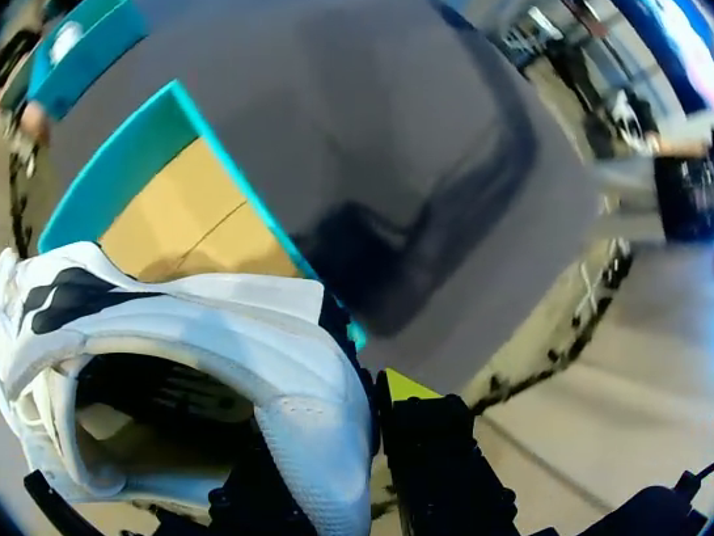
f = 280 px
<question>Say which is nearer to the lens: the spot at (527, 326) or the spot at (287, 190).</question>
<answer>spot at (287, 190)</answer>
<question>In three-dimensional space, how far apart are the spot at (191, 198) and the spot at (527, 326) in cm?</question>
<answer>157.8</answer>
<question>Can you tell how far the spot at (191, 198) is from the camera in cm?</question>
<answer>34.9</answer>
